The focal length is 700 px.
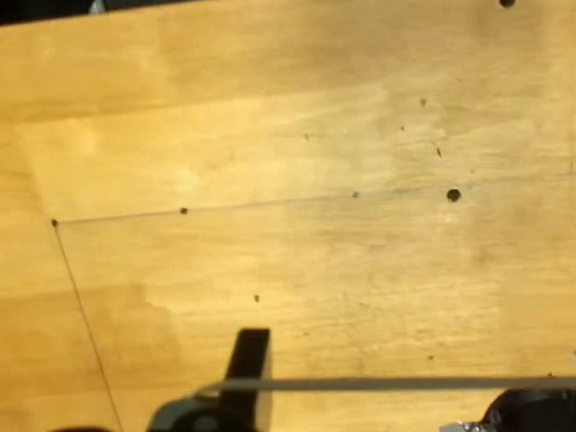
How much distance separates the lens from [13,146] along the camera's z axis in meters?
0.549

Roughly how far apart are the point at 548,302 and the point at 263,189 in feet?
0.754

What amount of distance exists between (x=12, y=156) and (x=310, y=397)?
300mm

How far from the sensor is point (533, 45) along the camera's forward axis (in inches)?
18.04

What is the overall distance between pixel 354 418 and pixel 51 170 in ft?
1.018

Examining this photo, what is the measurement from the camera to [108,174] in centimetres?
54.4

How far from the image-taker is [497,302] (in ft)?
1.700

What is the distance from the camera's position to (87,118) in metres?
0.531

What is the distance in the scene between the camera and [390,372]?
1.806ft

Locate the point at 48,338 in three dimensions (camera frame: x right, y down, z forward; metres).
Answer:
(-0.205, 0.105, 0.608)

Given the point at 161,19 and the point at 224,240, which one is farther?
the point at 224,240

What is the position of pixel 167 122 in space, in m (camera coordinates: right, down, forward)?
(-0.087, -0.068, 0.520)

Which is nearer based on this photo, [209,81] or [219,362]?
[209,81]

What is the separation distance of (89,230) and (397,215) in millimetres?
243

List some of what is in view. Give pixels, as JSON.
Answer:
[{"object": "elastic", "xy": [419, 383]}]

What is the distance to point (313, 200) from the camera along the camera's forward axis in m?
0.520

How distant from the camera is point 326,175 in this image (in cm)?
51.2
